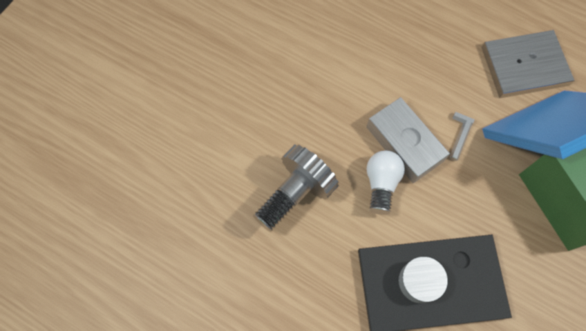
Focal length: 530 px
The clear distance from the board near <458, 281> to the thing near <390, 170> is 1 inch.
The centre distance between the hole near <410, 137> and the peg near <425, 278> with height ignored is 4 inches.
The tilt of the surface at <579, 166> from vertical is 90°.
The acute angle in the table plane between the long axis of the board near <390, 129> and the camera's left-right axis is 54°.
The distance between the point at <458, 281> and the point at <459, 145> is 4 inches.
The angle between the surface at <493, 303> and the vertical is 90°.
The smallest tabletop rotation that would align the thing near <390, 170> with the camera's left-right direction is 80°.
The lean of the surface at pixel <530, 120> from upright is 34°.
